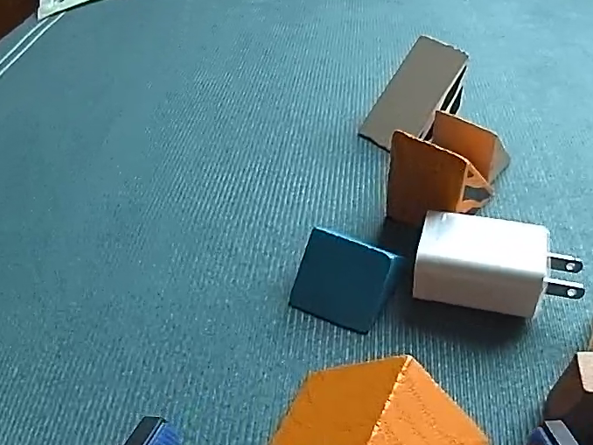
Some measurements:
- Should the photographer's focus distance for the orange wedge block at column 380, row 440 be set nearer or farther compared with that for the blue block at column 345, row 278?
A: farther
B: nearer
- B
- If the camera's view of one object were obstructed by the other after lining them up, which would be getting obstructed, the blue block at column 345, row 278 or the orange wedge block at column 380, row 440?
A: the orange wedge block
B: the blue block
- B
- Which side border of the image, left or right, has less space between it and the white charger?
A: right
B: left
- A
- Sweeping the white charger away from the blue block at column 345, row 278 means moving it which way in the image, left or right?
A: right
B: left
- A
